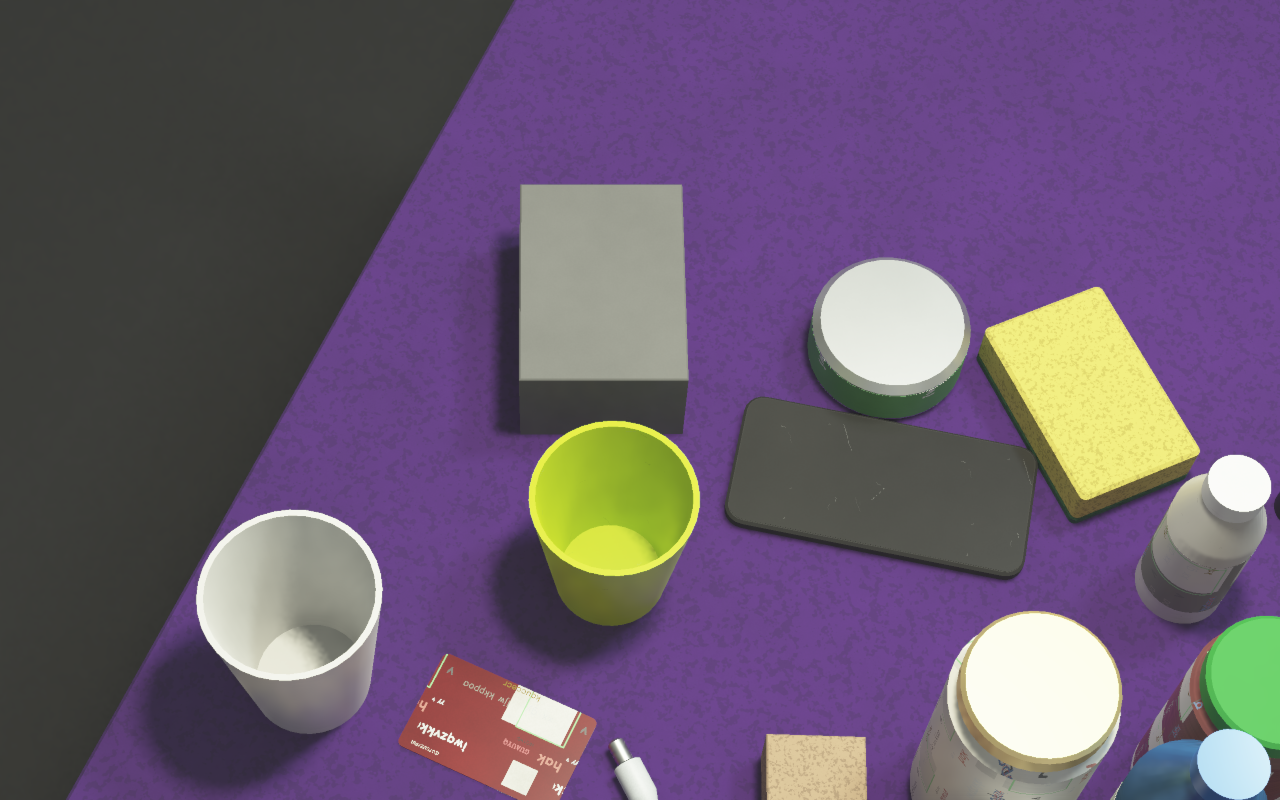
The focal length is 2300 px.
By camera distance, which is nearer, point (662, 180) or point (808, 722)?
point (808, 722)

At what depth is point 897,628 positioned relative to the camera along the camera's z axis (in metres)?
1.185

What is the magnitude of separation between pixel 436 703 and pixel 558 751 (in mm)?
66

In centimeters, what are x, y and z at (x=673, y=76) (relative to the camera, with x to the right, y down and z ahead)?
(2.0, -18.8, 134.1)

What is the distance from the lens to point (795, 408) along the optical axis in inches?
48.53

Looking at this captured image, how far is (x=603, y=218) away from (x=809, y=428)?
156 mm

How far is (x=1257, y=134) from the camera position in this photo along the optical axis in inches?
52.57

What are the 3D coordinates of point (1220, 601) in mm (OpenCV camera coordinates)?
(298, 103, 1183)

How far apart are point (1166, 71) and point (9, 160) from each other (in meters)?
1.375

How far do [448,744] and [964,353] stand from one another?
1.119 ft

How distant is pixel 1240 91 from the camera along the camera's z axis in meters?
1.349

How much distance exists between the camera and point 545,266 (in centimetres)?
120.5

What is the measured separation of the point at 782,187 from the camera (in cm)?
130.7

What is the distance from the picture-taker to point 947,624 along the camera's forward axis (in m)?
1.187

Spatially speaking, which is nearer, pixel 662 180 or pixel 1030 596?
pixel 1030 596

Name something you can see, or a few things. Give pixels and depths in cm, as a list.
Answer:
- jar [1021, 714]: 100.8 cm
- card [497, 731]: 115.1 cm

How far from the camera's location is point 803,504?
120.6 centimetres

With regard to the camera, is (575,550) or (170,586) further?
(170,586)
